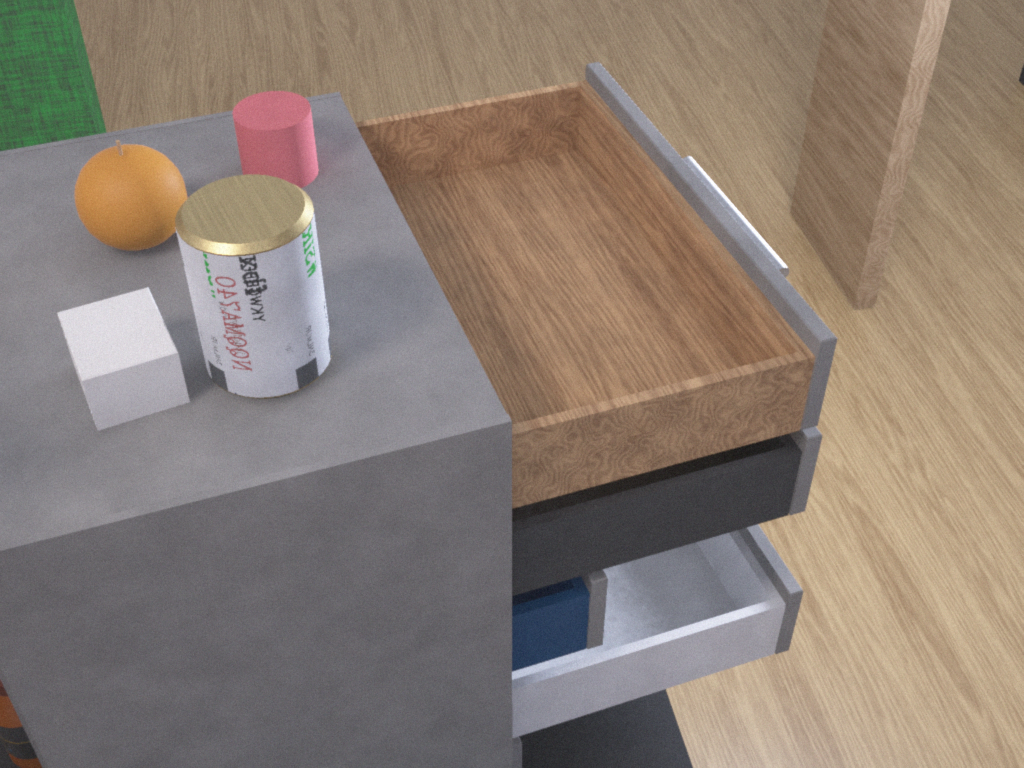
* **camera depth of the box seen at (124, 358):** 69 centimetres
* **closest to lens, the cylinder seen at (276, 136) or the can seen at (256, 284):** the can
* **the spot at (959, 410) distance to camera:** 232 centimetres
* **larger camera distance the spot at (706, 563) or the spot at (469, 354):** the spot at (706, 563)
* **Distance (the box seen at (124, 358), the can seen at (256, 284)):** 9 centimetres
